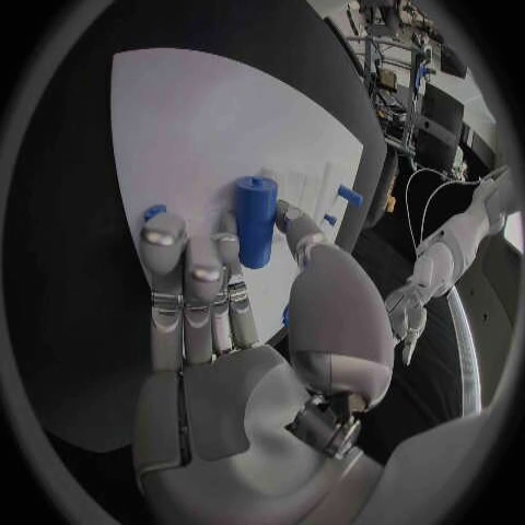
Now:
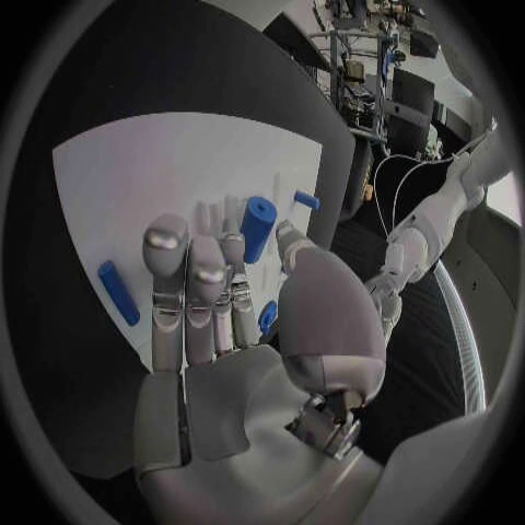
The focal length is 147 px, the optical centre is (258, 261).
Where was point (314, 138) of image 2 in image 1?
[356, 135]
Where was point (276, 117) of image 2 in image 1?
[330, 104]
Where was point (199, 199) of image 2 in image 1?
[258, 164]
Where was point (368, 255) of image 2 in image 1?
[384, 268]
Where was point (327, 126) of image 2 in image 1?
[367, 127]
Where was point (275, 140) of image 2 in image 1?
[328, 127]
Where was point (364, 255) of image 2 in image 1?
[381, 267]
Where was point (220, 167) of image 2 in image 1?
[281, 137]
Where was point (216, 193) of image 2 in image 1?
[274, 162]
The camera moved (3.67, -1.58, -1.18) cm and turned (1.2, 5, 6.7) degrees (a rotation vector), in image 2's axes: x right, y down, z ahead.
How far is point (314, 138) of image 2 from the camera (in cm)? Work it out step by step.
Match in image 1: (356, 135)
Lens distortion: too large to triangulate
Estimated depth: about 22.4 cm
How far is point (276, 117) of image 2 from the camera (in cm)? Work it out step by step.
Match in image 1: (330, 104)
Lens distortion: too large to triangulate
Estimated depth: about 14.8 cm
